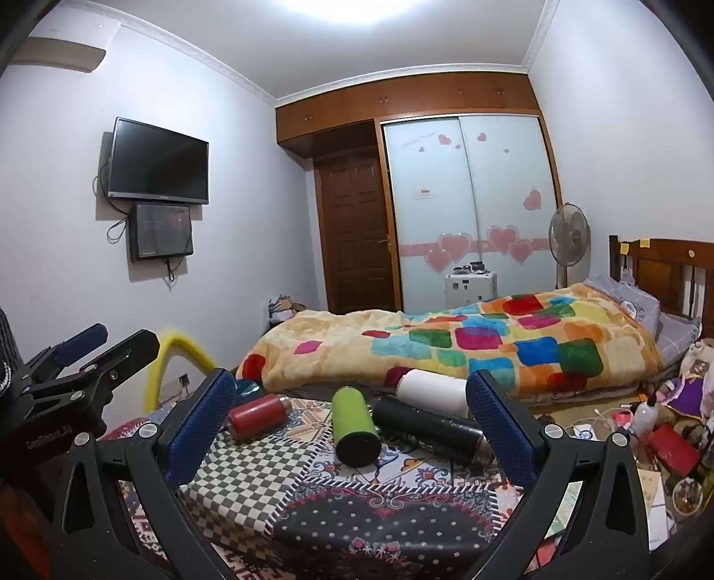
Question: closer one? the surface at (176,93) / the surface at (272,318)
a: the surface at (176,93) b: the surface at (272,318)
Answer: a: the surface at (176,93)

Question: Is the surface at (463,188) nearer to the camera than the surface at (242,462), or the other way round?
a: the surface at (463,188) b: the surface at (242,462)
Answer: b: the surface at (242,462)

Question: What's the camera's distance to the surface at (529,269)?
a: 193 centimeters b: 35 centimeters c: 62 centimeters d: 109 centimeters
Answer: a: 193 centimeters

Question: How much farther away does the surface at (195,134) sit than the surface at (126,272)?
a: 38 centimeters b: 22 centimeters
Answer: a: 38 centimeters

